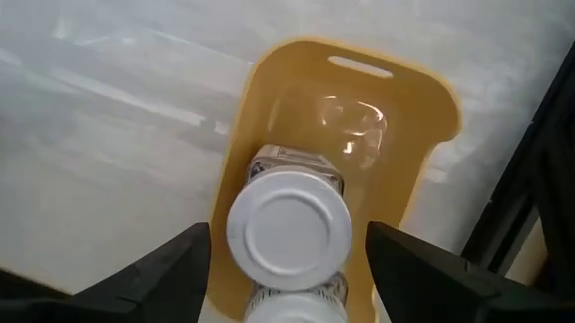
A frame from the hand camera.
[request] Horizontally speaking, does the orange tray near 435,90 need to move left or right to be in the middle of the image?
[reply] Left.
[request] With the white-lidded jar near 287,231 as reference, answer right or left: where is the orange tray near 435,90 in the image?
[reply] Right.
[request] Does the gripper undershoot the orange tray near 435,90 with its fingertips when it advances 10 centimeters in its pointing direction? (Y/N)
[reply] N.
[request] Hey, if I nudge the gripper 2 centimeters forward, are the fingertips going to end up short of the white-lidded jar near 287,231? (Y/N)
[reply] N.
